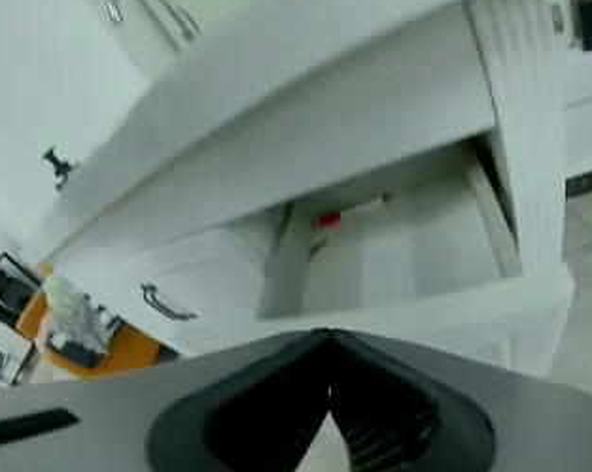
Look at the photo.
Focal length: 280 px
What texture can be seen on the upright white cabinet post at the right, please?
Vertical grooves.
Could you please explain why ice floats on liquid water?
Ice floats because water expands as it freezes, making ice less dense than liquid water.
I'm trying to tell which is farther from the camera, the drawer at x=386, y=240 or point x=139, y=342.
point x=139, y=342
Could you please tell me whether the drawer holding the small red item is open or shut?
It is open.
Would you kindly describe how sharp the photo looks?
Rather soft and blurry.
